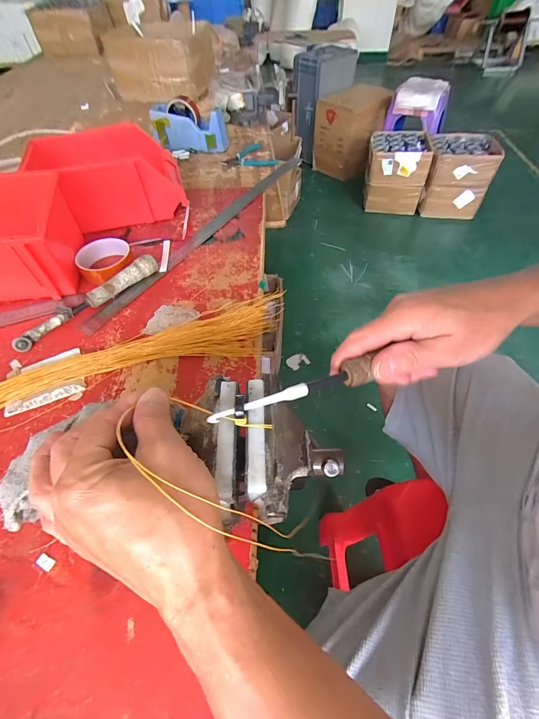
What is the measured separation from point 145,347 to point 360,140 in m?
2.468

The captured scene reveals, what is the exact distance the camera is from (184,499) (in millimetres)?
159

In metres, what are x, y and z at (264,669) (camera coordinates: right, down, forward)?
(-0.002, 0.131, 0.134)

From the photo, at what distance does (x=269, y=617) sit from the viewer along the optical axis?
0.152 m

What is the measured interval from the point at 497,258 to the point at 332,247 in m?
0.936

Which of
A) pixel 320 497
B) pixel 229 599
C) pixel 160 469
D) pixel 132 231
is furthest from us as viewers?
pixel 320 497

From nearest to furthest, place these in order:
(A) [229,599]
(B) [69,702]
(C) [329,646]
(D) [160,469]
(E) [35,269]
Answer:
(A) [229,599], (D) [160,469], (B) [69,702], (C) [329,646], (E) [35,269]

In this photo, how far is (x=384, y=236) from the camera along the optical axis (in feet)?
6.410

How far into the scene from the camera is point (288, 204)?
204.2cm

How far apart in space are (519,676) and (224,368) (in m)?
0.396

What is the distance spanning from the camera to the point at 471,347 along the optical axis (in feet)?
0.764

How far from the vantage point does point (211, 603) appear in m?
0.141

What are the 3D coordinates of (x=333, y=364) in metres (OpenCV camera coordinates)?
(0.052, 0.004, 0.260)

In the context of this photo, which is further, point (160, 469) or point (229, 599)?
point (160, 469)

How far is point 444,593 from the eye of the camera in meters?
0.334

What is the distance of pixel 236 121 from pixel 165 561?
1293 mm

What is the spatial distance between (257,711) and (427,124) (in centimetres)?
259.8

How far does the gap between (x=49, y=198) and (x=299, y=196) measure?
77.94 inches

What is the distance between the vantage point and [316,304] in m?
1.545

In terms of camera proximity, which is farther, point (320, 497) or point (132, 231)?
point (320, 497)

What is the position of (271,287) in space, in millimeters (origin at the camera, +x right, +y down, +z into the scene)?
(5, -223, 982)

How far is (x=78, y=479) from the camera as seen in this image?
158 millimetres

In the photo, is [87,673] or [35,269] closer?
[87,673]
